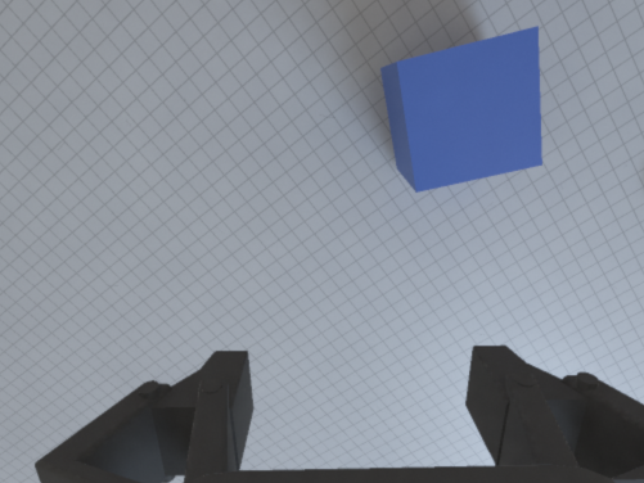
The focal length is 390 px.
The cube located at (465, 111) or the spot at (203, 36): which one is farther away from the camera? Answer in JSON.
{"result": "spot at (203, 36)"}
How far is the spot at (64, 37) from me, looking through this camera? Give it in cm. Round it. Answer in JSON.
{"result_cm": 18}
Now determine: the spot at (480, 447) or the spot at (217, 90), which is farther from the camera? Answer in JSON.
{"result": "spot at (480, 447)"}
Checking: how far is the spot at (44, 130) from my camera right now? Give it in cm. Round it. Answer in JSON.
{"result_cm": 19}
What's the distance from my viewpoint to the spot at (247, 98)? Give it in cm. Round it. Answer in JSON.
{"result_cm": 19}
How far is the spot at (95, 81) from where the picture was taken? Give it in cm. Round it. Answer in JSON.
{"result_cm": 18}
